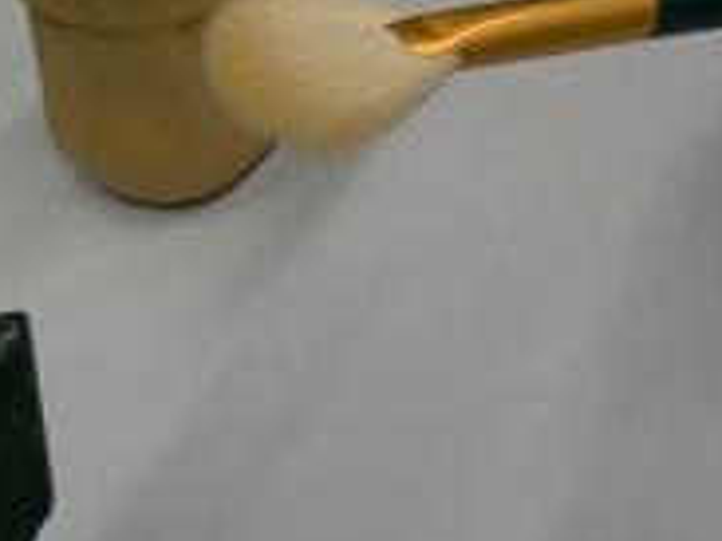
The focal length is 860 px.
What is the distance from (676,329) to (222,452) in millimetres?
124

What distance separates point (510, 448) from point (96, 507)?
99mm

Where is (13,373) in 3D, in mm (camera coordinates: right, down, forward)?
(-33, 10, 84)

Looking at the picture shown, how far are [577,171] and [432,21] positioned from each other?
0.19m

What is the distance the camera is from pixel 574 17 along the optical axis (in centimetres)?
10.5

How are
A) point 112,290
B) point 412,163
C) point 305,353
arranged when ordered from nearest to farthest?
point 305,353, point 112,290, point 412,163

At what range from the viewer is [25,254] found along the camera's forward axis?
0.871ft

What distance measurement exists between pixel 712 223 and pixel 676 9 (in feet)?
0.53

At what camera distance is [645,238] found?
0.827ft

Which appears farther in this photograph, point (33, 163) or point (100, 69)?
point (33, 163)

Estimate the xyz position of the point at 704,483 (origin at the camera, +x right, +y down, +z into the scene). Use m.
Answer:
(0.080, 0.050, 0.193)

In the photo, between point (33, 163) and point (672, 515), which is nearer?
point (672, 515)

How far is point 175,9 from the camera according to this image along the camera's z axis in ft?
0.77

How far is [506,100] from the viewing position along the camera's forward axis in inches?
12.06

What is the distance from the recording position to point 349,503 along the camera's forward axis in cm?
19.6

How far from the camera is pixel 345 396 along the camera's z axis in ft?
0.72

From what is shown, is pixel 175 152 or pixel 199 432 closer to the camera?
pixel 199 432

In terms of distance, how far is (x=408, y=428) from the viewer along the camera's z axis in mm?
210

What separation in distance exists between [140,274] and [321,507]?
0.10 meters

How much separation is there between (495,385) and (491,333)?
0.058ft

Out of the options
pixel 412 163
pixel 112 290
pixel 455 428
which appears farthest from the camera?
pixel 412 163

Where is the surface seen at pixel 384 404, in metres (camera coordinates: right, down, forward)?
(0.006, 0.034, 0.216)

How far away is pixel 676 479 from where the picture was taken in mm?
194
